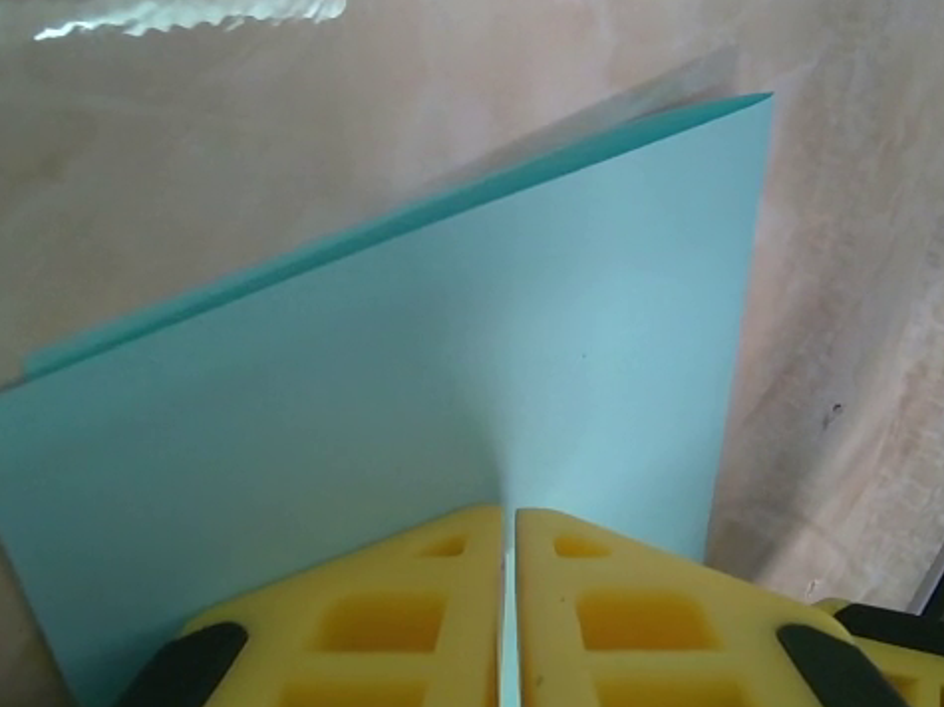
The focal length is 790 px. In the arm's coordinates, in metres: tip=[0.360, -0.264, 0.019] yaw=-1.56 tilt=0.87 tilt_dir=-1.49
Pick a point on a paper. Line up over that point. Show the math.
Paper: at (523, 342)
Spot straight below the gripper: (492, 533)
Error right in the image ≈ 0.004 m
Error up in the image ≈ 0.025 m
Image right, in the arm's axes = (cos(yaw), sin(yaw)) = (cos(-1.56), sin(-1.56)) = (0.011, -1.000)
Image up, in the arm's axes = (-sin(yaw), cos(yaw)) = (1.000, 0.011)
Move = error right × image right + error up × image up = 0.004 × (0.011, -1.000) + 0.025 × (1.000, 0.011) = (0.025, -0.004) m
Goal = tip + move = (0.360, -0.264) + (0.025, -0.004) = (0.385, -0.268) m
Distance to move = √(0.025² + (-0.004)²) = 0.025 m
Lined up before the move (within 0.02 m)? 0.025 ≥ 0.02, so no
